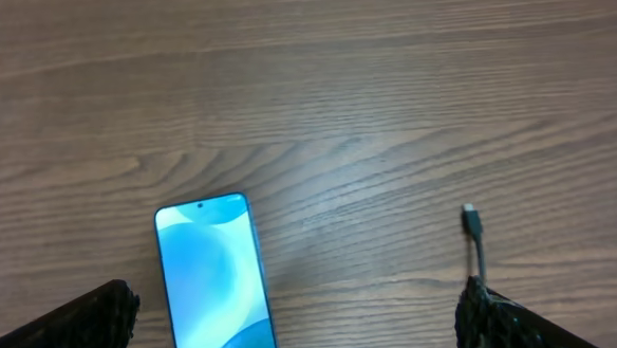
- Where along the depth axis is point column 8, row 285, counting from the camera, in inches? Round it. Leave out the unit.
= 10
- 8 in — is point column 346, row 224 closer than that to the camera?
= No
- How far off is point column 524, row 212 from whoever took this picture, in inches? Round it. Leave out the unit.
= 12
